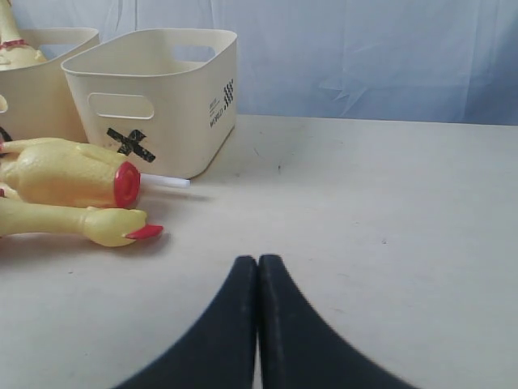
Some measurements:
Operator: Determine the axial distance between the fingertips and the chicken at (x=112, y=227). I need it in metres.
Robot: 0.245 m
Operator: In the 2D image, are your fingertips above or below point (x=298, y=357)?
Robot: above
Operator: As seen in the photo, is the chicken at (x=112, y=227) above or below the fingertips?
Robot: above
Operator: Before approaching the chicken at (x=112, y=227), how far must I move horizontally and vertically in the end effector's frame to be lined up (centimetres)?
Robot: left: 13.7 cm, down: 10.8 cm
